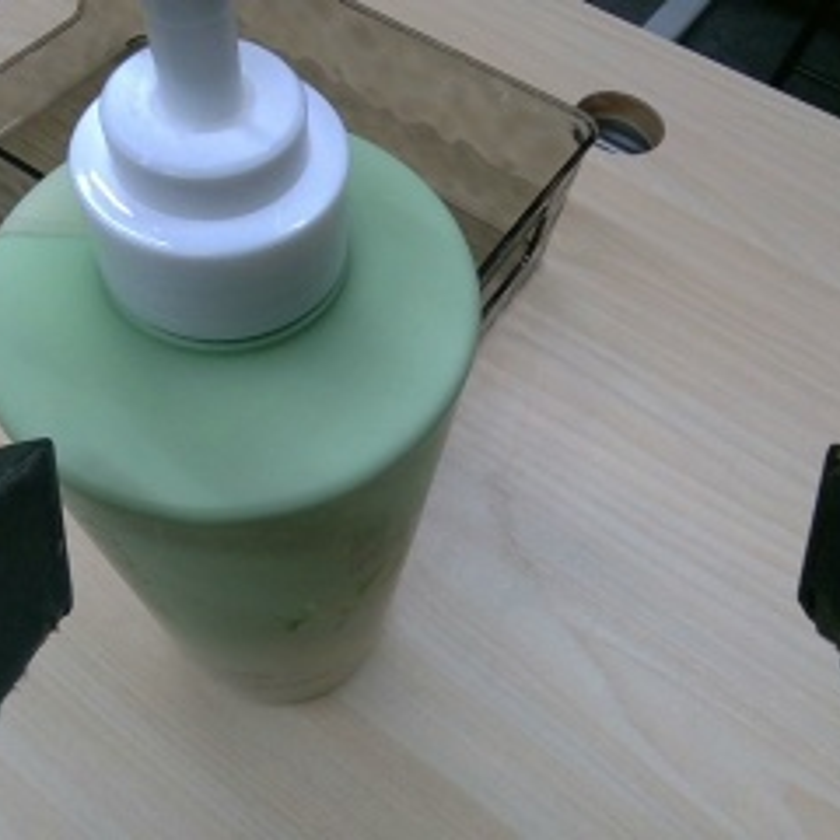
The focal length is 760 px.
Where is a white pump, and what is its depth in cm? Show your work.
Position in the image: (211, 141)
Endpoints: (71, 171), (344, 171)
Size in pixels = 344 - 71 = 273 px
True size ≈ 3.4 cm
Distance = focal length * true size / size in pixels = 760 * 3.4 / 273 = 9.5 cm
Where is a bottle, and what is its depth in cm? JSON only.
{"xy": [225, 306], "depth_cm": 10.0}
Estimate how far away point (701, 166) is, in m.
0.395
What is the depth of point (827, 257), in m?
0.370
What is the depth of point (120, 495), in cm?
10.0
